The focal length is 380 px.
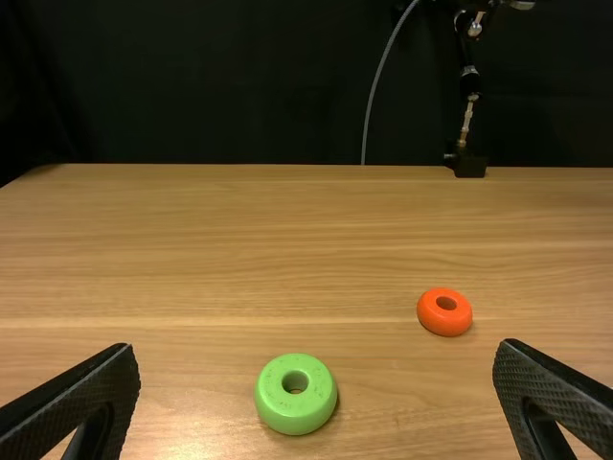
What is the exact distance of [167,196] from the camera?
0.500 meters

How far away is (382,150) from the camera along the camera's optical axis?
702mm

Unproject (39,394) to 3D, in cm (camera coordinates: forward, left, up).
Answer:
(6.4, 4.7, -2.9)

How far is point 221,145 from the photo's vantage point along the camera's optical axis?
0.688 meters

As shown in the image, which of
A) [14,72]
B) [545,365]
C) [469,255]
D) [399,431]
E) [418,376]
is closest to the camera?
[545,365]

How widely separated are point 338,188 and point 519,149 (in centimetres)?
42.2

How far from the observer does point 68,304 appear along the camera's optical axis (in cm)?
32.0

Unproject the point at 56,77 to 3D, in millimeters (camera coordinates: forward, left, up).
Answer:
(618, 422, 252)

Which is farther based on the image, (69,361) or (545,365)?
(69,361)

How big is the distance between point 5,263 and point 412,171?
53.6 centimetres

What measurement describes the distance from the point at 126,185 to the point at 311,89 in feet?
1.113

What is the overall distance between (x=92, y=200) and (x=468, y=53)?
593 mm

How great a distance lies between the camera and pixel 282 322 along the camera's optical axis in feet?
1.009

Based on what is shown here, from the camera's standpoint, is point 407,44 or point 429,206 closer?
point 429,206

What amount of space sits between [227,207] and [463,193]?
328mm

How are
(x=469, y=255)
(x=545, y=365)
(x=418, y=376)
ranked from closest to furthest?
1. (x=545, y=365)
2. (x=418, y=376)
3. (x=469, y=255)

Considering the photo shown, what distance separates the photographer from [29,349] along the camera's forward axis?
0.910 ft

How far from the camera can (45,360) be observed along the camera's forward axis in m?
0.268

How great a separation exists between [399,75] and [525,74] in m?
0.227

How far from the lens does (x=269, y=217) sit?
45.9 centimetres

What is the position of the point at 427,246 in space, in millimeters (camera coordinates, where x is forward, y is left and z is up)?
(411, -129, -20)

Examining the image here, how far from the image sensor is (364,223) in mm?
450

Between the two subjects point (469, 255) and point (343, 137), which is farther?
point (343, 137)
